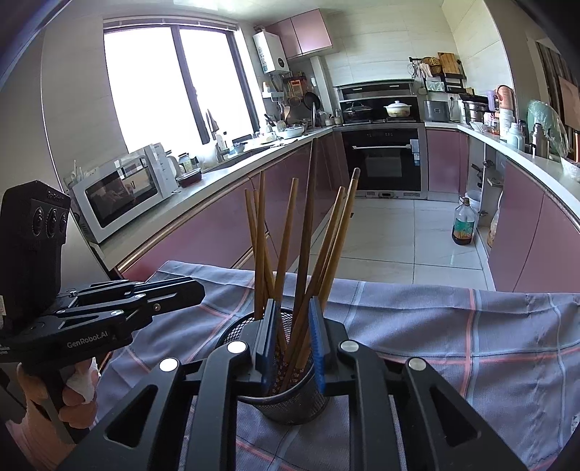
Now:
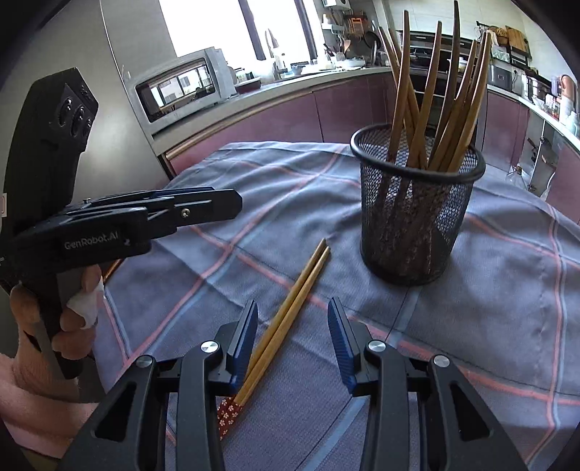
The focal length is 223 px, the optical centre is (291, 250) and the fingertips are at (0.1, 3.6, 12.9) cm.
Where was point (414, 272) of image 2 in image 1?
[291, 419]
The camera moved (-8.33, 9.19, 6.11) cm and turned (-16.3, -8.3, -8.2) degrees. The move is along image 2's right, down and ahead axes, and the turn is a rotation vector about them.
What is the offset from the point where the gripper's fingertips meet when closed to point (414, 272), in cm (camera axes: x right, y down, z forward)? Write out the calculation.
In image 1: (291, 419)
Lens distortion: too large to triangulate
Estimated depth ≈ 14.2 cm
Right of the camera ≈ 8.8 cm
Down from the camera ≈ 1.5 cm
From the fingertips = (right, down, depth) - fingertips = (8.8, 1.5, 14.2) - (0.1, 3.6, 12.9) = (8.7, -2.1, 1.3) cm
Would closing now pinch that exact spot? no
